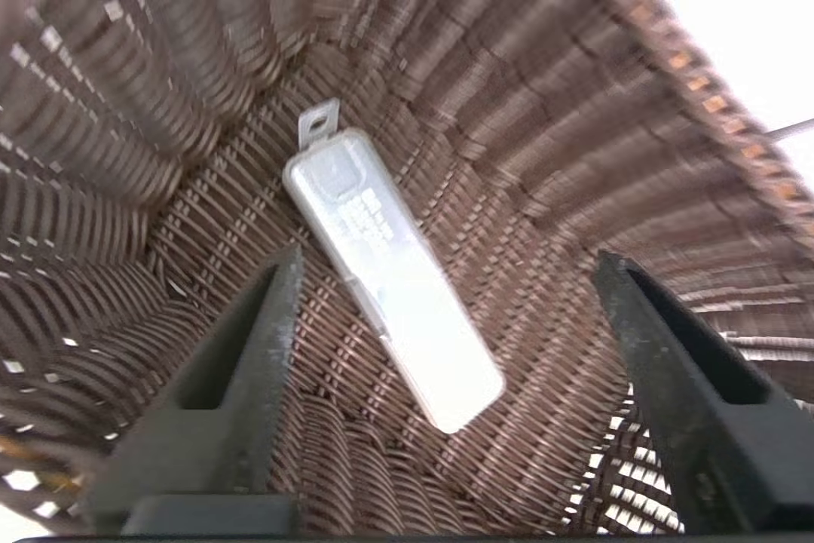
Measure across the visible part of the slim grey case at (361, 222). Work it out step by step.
Real span ≈ 13.8 cm
Opposite edges: (300, 116), (474, 417)
Span in pixels = √((474 − 300)² + (417 − 116)²) = 348 px
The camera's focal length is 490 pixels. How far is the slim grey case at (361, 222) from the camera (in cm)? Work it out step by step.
Depth = focal length × real span ÷ span in pixels = 490 × 13.8 ÷ 348 = 19.4 cm
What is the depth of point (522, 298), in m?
0.24
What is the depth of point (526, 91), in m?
0.19
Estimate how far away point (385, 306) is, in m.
0.19
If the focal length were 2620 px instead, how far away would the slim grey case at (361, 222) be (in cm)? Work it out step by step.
Depth = focal length × real span ÷ span in pixels = 2620 × 13.8 ÷ 348 = 103.9 cm
